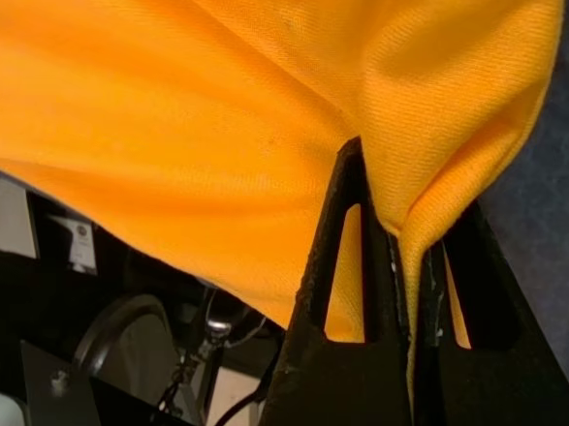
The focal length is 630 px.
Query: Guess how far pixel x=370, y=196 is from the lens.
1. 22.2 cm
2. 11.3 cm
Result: 2. 11.3 cm
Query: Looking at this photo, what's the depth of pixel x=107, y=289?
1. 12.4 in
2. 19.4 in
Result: 2. 19.4 in
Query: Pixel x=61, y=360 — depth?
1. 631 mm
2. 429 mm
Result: 2. 429 mm
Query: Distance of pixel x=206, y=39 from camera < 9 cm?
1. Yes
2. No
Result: 2. No
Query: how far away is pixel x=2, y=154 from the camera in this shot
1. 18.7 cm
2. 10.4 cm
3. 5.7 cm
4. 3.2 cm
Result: 1. 18.7 cm
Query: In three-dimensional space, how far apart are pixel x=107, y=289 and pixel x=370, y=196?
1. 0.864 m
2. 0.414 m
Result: 2. 0.414 m
